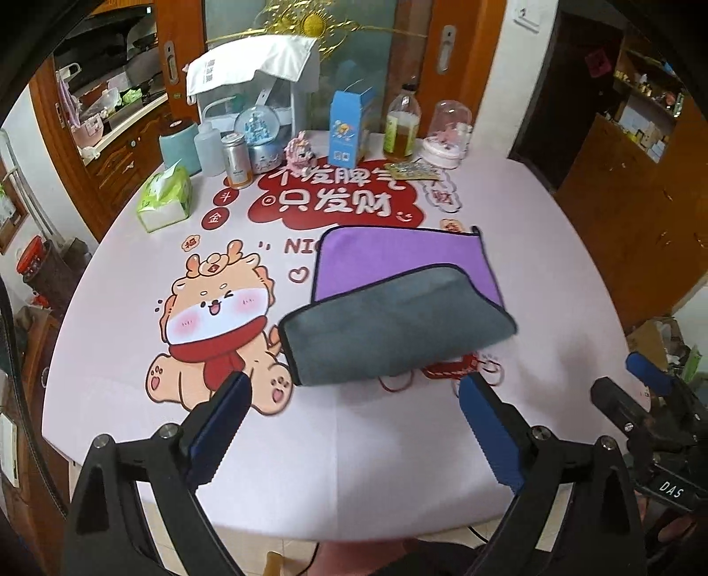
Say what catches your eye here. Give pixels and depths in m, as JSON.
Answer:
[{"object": "pink printed table", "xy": [133, 310], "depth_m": 0.333}, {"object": "can", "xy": [237, 158], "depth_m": 0.445}, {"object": "tissue pack", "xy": [165, 195], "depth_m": 0.399}, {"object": "blue carton", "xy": [348, 129], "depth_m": 0.474}, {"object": "snow globe", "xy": [261, 133], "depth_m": 0.476}, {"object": "pink dome", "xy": [447, 138], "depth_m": 0.558}]

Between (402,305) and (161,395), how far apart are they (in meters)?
0.35

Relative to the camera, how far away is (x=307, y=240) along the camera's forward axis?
1.404 ft

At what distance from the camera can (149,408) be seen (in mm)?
262

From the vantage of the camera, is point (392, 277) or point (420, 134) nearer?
point (392, 277)

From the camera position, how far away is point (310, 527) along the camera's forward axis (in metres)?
0.21

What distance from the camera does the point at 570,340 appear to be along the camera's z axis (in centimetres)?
35.7

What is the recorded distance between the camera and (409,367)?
0.31m

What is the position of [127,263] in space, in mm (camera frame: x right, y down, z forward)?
(-426, -69, 382)

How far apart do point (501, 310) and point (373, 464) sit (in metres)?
0.27

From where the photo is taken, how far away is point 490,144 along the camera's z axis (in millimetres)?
695

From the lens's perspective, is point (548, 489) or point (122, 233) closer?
point (548, 489)

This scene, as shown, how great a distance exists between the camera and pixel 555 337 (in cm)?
35.8

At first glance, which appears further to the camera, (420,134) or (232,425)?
(420,134)

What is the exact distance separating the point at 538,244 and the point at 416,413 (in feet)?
1.48

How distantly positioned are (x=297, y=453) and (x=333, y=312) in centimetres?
17.9

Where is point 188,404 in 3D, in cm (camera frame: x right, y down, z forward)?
(-20.2, 12.9, 27.5)

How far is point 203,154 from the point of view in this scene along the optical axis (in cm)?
47.8
